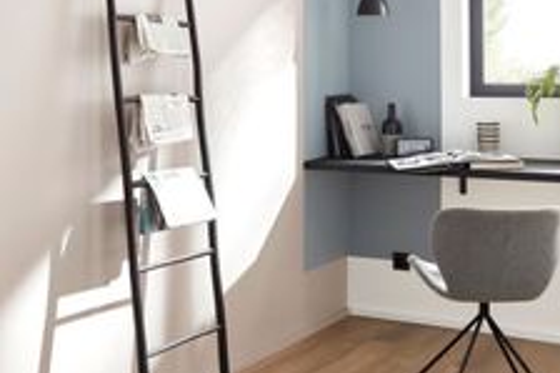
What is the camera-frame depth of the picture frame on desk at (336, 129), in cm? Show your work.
Edge pixels: (340, 93), (340, 159)
True span across the view ~ 33.7 cm
Apparent span = 159 - 93 = 66 px
Focal length ~ 930 px
Depth = focal length * true span / apparent span = 930 * 33.7 / 66 = 474.9 cm
